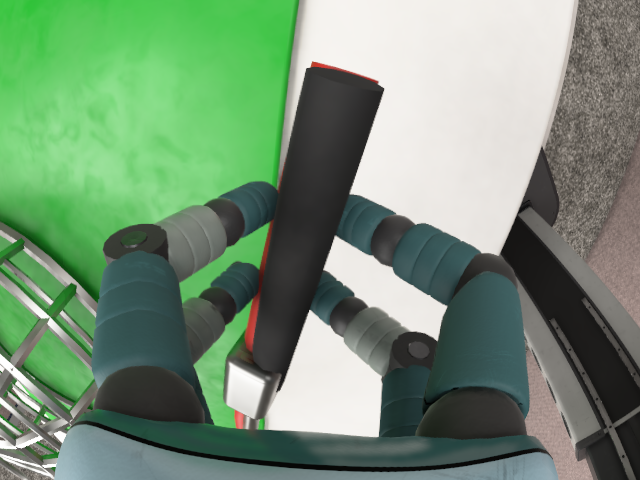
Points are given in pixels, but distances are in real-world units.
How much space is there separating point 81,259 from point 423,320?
1.372ft

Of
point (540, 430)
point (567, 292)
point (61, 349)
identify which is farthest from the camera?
point (540, 430)

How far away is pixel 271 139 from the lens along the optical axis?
252 millimetres

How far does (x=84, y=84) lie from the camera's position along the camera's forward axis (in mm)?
222

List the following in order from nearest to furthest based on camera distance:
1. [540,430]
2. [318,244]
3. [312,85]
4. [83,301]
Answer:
[312,85] < [318,244] < [83,301] < [540,430]

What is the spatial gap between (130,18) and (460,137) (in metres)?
0.297

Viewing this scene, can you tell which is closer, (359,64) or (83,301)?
(359,64)

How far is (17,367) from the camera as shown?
0.222 meters

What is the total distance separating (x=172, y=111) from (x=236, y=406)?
0.745ft

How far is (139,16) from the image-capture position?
0.195 meters

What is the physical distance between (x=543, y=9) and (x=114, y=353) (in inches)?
13.40

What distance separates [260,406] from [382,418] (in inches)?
3.76

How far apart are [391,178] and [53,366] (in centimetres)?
70.9

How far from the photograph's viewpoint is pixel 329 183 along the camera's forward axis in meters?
0.082

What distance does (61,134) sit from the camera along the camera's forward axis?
246 millimetres

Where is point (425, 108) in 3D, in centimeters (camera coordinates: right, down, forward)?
(8.6, -10.7, 24.2)

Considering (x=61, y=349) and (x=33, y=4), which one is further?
(x=61, y=349)

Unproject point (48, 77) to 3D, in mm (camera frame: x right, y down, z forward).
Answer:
(-265, -159, 214)

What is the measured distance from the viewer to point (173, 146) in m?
0.255

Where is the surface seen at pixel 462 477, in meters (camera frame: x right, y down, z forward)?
(0.016, 0.027, 0.028)

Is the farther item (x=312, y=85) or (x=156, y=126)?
(x=156, y=126)

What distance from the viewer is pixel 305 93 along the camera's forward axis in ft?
0.237

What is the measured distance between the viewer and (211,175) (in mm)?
269
